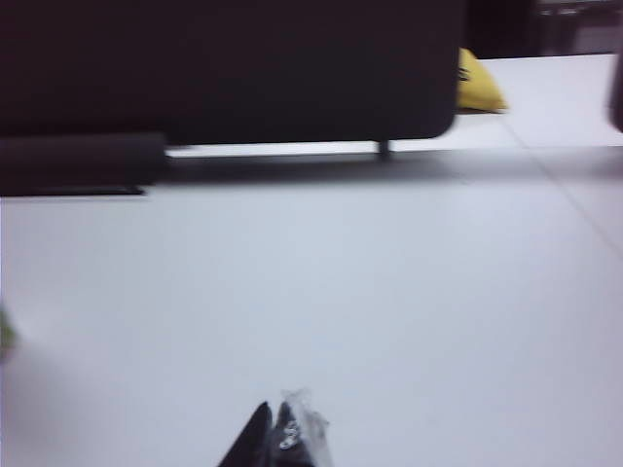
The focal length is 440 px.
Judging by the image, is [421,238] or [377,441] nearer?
[377,441]

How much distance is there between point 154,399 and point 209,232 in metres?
0.22

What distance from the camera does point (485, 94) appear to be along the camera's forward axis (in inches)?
31.78

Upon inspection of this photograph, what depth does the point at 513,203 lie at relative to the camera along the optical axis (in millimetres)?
494

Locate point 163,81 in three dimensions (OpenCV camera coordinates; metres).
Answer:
(-0.214, -0.210, 0.618)

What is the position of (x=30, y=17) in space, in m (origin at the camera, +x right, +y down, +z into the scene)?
(-0.385, -0.289, 0.592)

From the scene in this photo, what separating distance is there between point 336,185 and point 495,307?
279mm

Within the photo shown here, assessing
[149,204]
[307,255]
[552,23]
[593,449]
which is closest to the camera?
[593,449]

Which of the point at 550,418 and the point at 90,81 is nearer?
the point at 550,418

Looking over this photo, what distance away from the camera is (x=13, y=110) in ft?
2.19

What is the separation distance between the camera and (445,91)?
0.59 m

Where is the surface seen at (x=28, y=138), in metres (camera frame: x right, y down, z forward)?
(-0.426, -0.138, 0.656)

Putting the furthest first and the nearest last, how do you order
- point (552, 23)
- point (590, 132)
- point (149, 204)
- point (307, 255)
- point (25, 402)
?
point (552, 23) > point (590, 132) > point (149, 204) > point (307, 255) > point (25, 402)

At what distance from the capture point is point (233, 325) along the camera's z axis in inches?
13.68

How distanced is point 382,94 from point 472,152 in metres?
0.16

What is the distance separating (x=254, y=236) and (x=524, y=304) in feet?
0.86

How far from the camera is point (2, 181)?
25.74 inches

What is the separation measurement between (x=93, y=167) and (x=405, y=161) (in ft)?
1.50

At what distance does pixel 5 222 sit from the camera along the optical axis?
0.54 meters

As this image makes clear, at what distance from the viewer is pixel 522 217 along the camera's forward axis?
466mm

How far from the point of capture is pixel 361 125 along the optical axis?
0.62m

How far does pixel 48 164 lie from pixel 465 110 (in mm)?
709

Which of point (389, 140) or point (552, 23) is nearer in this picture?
point (389, 140)
